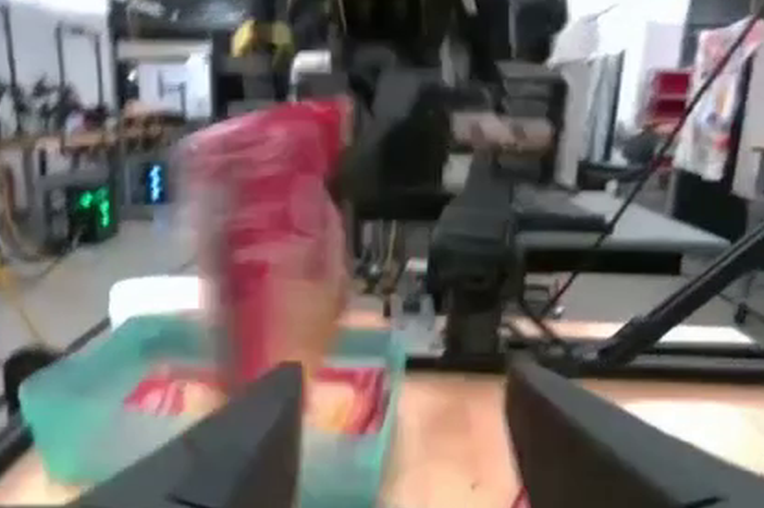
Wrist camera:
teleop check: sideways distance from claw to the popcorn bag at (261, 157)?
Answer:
left by 0.040 meters
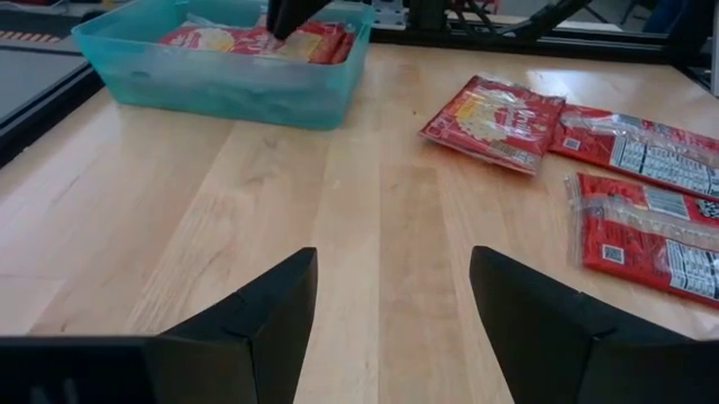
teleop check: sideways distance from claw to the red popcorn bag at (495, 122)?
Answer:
right by 0.117 meters
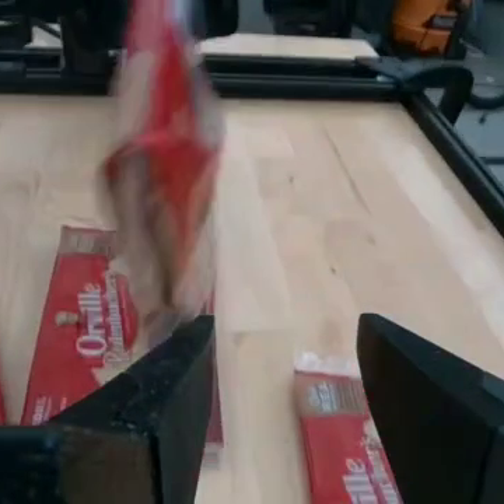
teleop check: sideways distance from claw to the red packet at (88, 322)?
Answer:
left by 0.105 meters
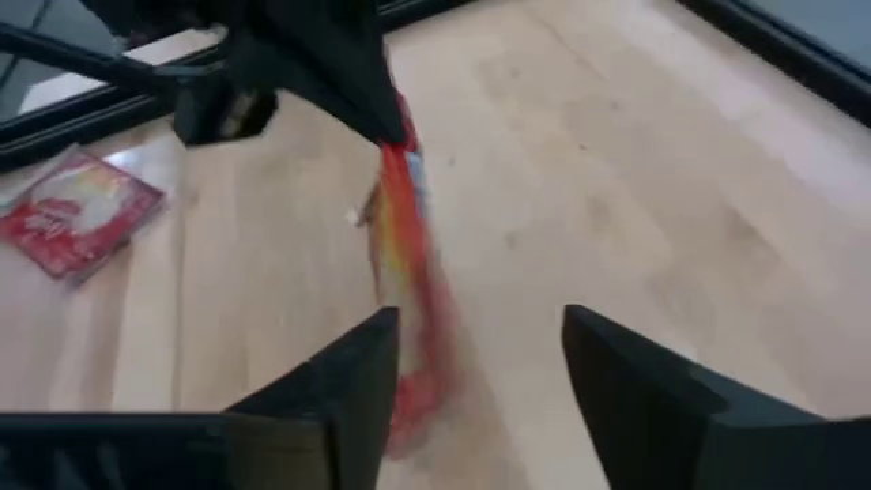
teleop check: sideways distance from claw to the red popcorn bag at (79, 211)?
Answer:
left by 0.328 meters
